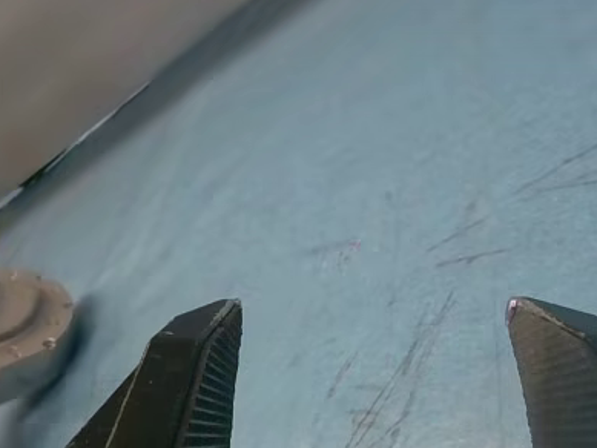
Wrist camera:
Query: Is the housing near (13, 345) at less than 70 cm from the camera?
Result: yes
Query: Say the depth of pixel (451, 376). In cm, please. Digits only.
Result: 17
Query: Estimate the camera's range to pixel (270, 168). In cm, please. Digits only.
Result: 35
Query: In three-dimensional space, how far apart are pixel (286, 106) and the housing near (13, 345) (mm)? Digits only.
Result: 212
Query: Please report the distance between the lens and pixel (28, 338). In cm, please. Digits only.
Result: 33
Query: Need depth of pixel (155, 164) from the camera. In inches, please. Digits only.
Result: 19
